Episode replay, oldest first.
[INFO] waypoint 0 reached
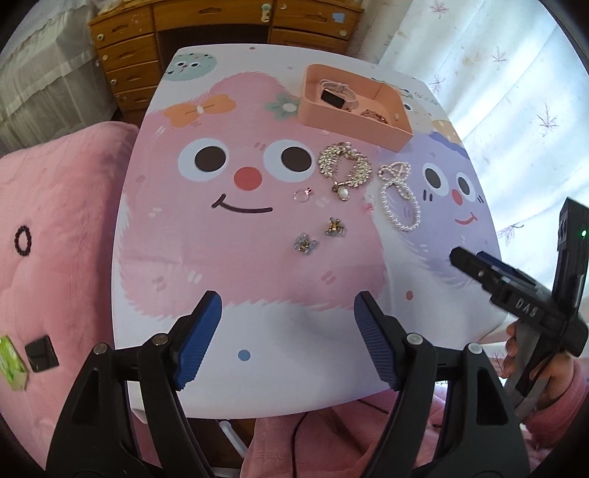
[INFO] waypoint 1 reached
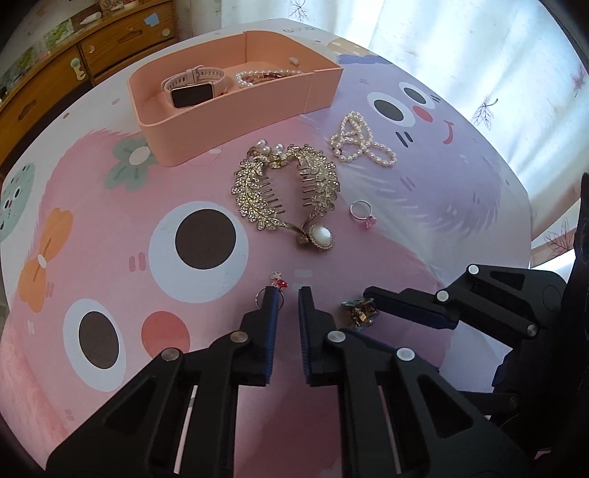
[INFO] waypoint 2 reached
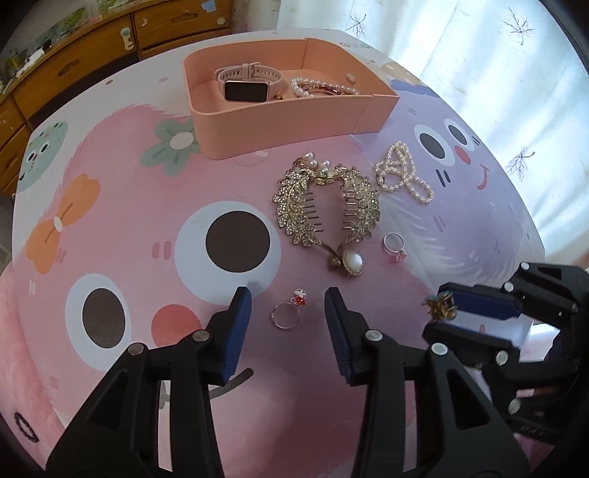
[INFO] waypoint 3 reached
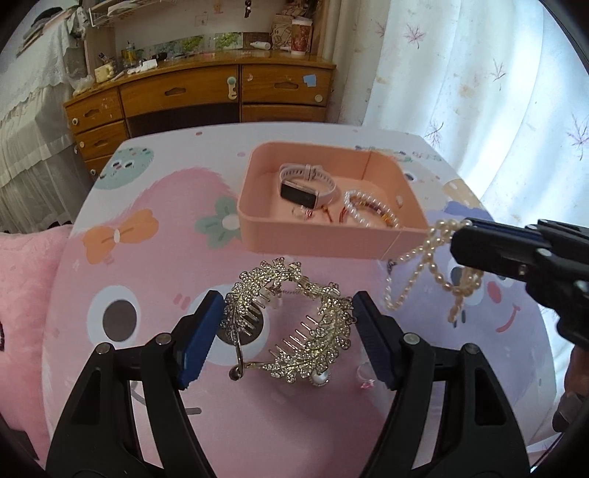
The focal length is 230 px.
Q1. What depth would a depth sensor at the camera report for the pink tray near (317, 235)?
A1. About 18.8 cm from the camera.

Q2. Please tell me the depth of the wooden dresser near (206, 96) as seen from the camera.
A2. It's about 69.3 cm away.

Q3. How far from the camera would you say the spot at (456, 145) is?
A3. About 35.0 cm.

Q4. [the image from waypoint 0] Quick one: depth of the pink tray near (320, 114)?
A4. Its depth is about 28.7 cm.

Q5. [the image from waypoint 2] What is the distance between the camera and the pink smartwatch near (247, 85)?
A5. 17.4 cm, roughly.

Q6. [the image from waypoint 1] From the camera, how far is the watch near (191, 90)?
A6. Roughly 16.8 cm.

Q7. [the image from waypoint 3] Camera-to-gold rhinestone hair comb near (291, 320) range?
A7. 17.1 cm, roughly.

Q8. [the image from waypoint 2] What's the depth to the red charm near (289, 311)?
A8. Somewhere near 13.0 cm.

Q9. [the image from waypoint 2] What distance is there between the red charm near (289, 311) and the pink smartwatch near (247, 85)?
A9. My estimate is 19.1 cm.

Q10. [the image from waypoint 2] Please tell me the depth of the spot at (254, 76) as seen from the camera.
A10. I'd say 21.0 cm.

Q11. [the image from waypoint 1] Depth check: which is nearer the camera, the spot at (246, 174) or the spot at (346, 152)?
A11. I'd say the spot at (246, 174).

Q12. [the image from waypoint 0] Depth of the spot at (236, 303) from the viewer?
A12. Somewhere near 22.3 cm.

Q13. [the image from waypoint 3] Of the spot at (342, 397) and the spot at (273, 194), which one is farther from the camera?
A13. Farther: the spot at (273, 194)

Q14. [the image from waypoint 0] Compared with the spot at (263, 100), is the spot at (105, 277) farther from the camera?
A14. yes

